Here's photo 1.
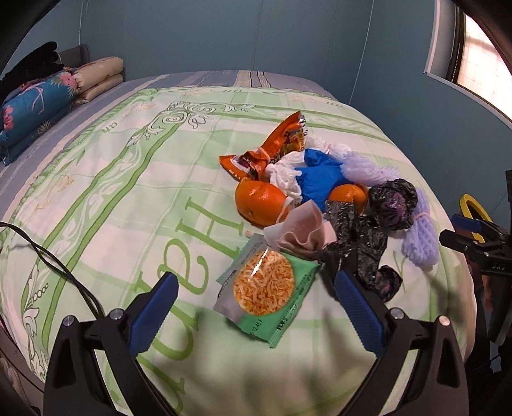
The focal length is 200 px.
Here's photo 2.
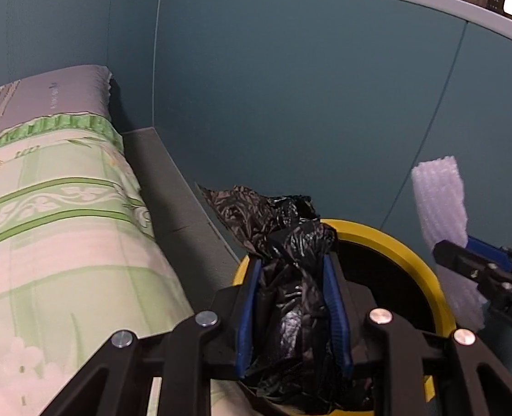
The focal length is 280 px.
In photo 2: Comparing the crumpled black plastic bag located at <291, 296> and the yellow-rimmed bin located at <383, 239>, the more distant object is the yellow-rimmed bin.
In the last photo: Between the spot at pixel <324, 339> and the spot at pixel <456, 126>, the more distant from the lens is the spot at pixel <456, 126>.
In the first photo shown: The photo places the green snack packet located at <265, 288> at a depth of 13.1 centimetres.
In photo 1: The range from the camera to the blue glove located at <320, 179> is 23.6 centimetres.
